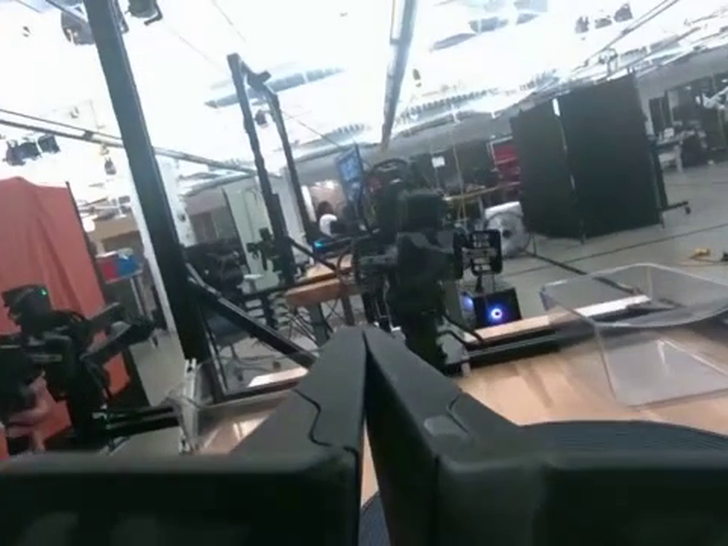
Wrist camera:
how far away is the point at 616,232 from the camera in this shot 193.0 inches
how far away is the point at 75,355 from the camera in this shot 31.6 inches
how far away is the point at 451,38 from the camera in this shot 188.6 inches
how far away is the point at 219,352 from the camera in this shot 32.3 inches
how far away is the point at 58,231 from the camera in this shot 111.3 inches
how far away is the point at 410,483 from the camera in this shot 2.8 inches
